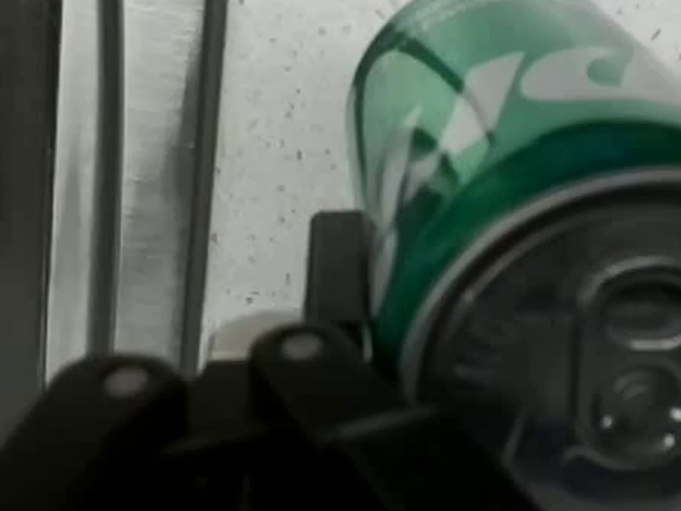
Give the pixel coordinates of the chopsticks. Not in frame
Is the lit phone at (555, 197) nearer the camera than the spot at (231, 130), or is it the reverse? Lit phone not found
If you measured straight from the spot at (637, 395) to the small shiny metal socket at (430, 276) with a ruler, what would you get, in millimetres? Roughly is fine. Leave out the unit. Small shiny metal socket not found
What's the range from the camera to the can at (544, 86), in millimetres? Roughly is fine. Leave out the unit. 144
